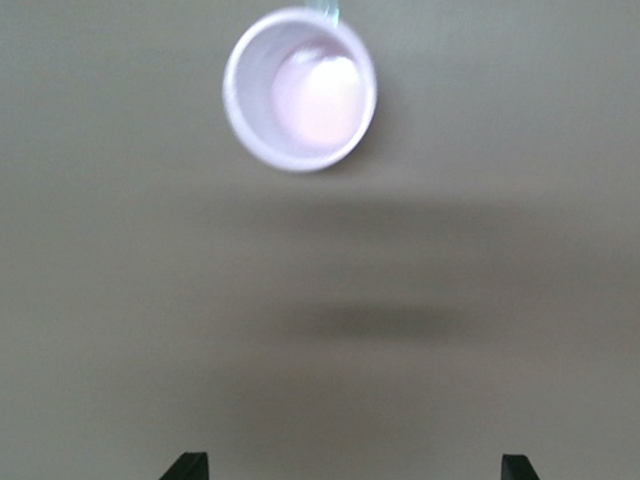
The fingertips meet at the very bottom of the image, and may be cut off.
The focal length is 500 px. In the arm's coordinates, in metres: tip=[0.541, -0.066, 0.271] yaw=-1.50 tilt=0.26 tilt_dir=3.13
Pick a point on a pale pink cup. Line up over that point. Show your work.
Pale pink cup: at (301, 90)
Where the gripper would land: (382, 242)
Error right in the picture ≈ -0.057 m
Error up in the picture ≈ 0.121 m
Picture right, in the arm's axes = (cos(yaw), sin(yaw)) = (cos(-1.50), sin(-1.50)) = (0.071, -0.997)
Picture up, in the arm's axes = (-sin(yaw), cos(yaw)) = (0.997, 0.071)
Move = error right * picture right + error up * picture up = -0.057 * (0.071, -0.997) + 0.121 * (0.997, 0.071) = (0.117, 0.065) m
Target = tip + move = (0.541, -0.066) + (0.117, 0.065) = (0.658, -0.001) m
Distance to move = sqrt(0.117^2 + 0.065^2) = 0.134 m
Lined up before the move (within 0.02 m)? 0.134 >= 0.02, so no
